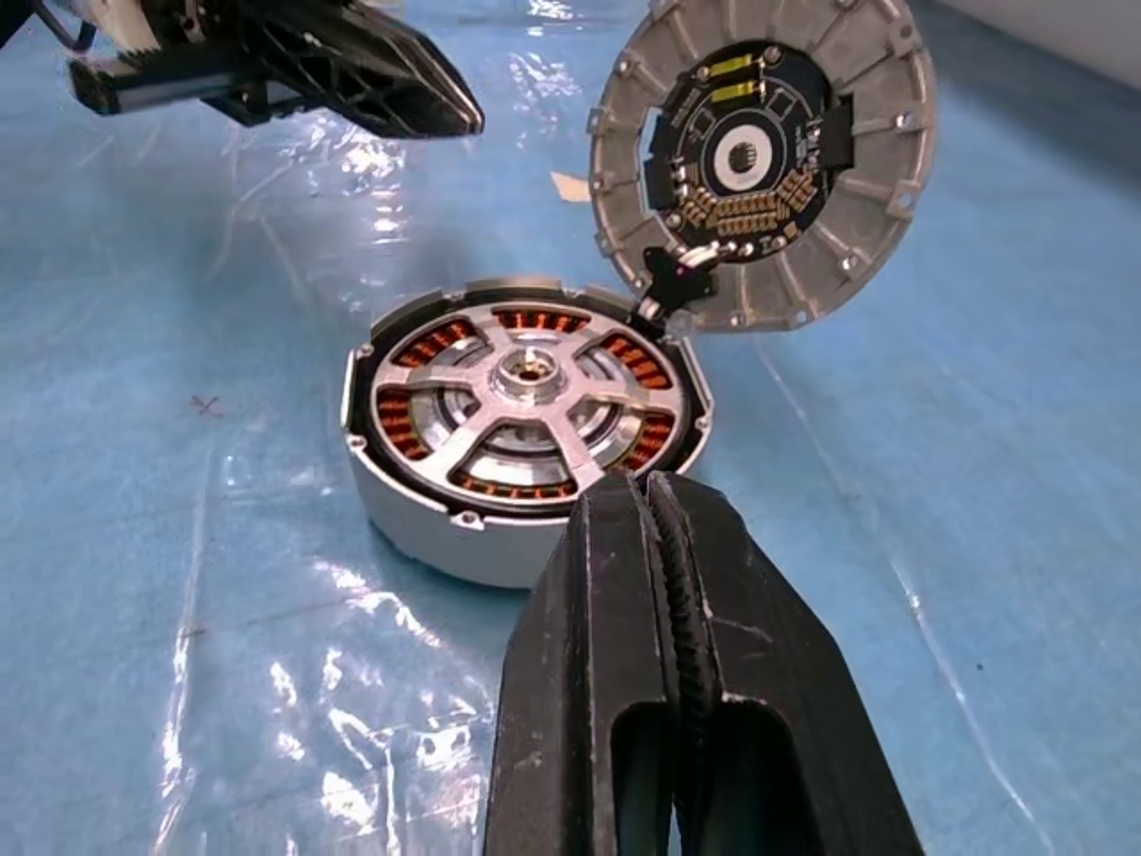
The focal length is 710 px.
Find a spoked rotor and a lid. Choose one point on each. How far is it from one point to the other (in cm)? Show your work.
Spoked rotor: at (523, 405), depth ~ 17.2 cm
Lid: at (763, 161), depth ~ 17.4 cm
Offset across the image ~ 8.5 cm
Depth offset = 17.4 - 17.2 = 0.2 cm
Total distance = sqrt(offset across the image**2 + depth offset**2) = sqrt(8.5**2 + 0.2**2) = 8.5 cm
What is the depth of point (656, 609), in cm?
7.0
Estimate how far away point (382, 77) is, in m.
0.192
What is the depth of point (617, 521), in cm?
8.2
